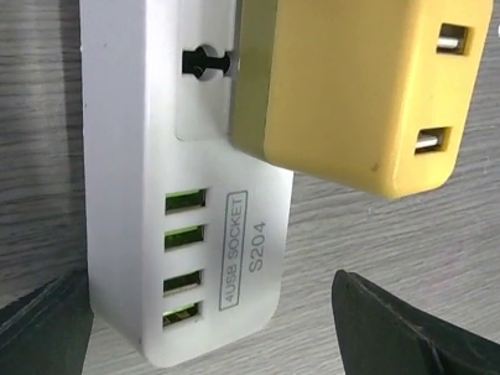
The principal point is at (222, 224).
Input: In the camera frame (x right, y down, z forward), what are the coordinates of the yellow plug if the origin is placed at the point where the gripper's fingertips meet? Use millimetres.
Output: (28, -48, -63)
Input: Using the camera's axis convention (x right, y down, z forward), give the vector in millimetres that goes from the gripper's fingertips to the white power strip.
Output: (-6, -5, -26)
